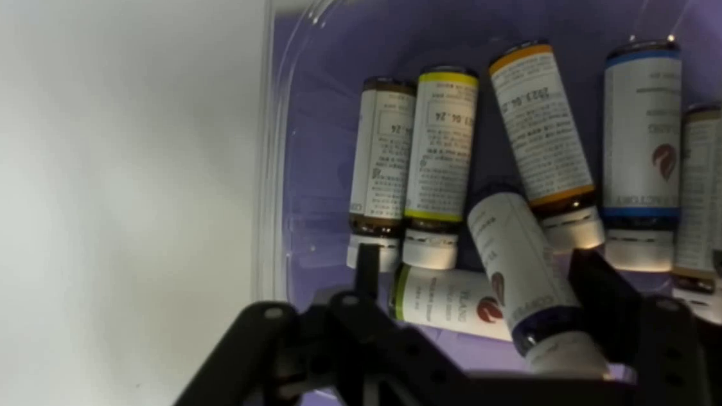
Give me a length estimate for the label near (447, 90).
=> 5.6 centimeters, roughly.
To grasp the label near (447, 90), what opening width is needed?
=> The label near (447, 90): about 2.3 centimeters.
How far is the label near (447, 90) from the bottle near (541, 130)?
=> They're about 3.8 centimeters apart.
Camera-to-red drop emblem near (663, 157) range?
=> Roughly 15.7 centimeters.
